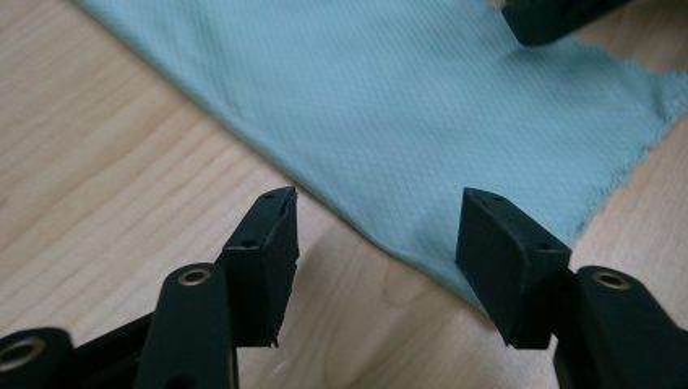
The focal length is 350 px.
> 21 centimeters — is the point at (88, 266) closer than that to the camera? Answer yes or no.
yes
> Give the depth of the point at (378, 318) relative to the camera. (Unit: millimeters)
It's roughly 105 millimeters from the lens.
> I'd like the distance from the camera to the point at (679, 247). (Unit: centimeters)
Somewhere near 11.2 centimeters.
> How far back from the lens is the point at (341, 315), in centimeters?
The depth is 10.6 centimeters.
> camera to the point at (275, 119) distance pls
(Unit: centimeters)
The depth is 13.6 centimeters.
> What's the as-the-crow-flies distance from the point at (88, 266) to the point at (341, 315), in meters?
Straight line: 0.085 meters.
